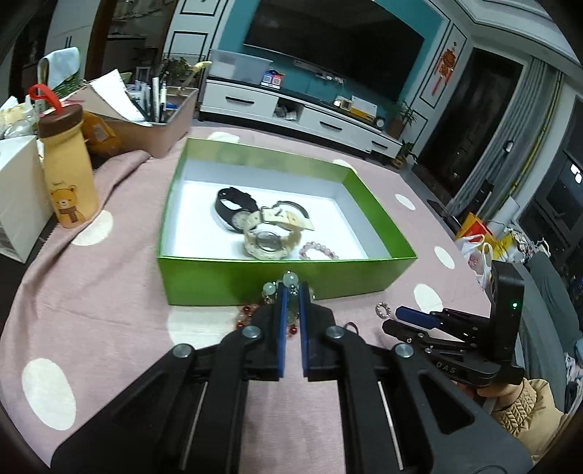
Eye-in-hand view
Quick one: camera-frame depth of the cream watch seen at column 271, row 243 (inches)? Looks like 10.2 in.
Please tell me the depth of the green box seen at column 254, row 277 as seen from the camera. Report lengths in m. Roughly 0.175 m from the viewpoint.
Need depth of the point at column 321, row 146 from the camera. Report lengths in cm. Estimated at 201.8 cm.
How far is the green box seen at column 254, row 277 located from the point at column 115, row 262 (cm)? My estimate is 15.8 cm.
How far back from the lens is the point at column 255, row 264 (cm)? 16.3 cm, roughly.
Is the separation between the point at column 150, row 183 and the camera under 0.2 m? Nope
